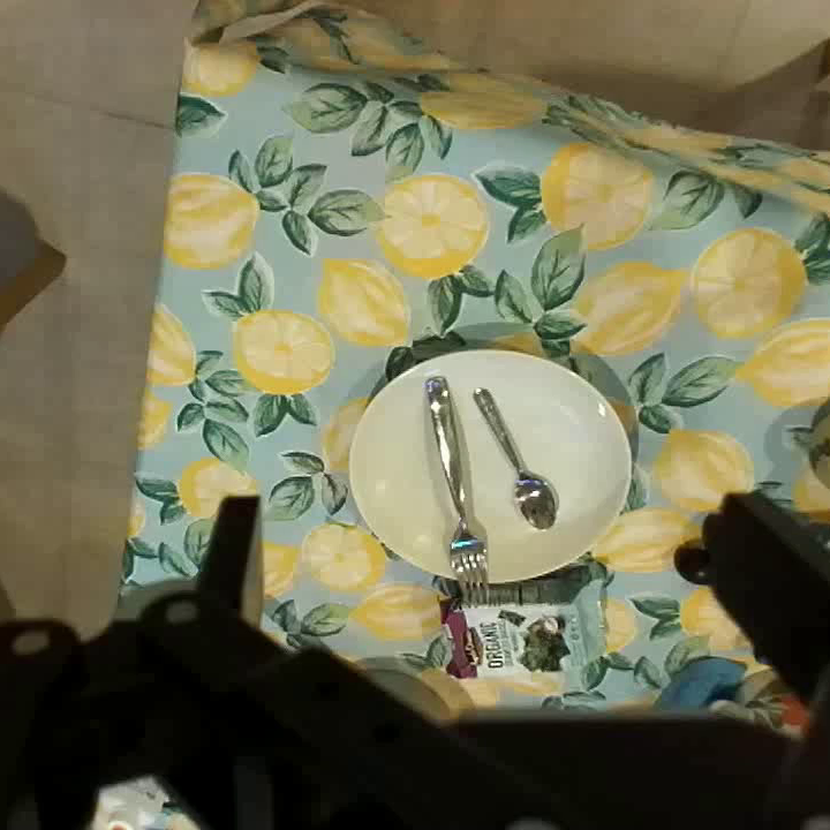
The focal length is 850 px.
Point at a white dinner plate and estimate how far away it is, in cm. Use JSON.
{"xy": [581, 446], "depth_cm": 66.6}
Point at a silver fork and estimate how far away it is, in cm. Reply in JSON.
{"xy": [452, 475], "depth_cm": 68.8}
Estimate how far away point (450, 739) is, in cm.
8.3
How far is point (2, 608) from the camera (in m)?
1.907
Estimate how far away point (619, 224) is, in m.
0.585
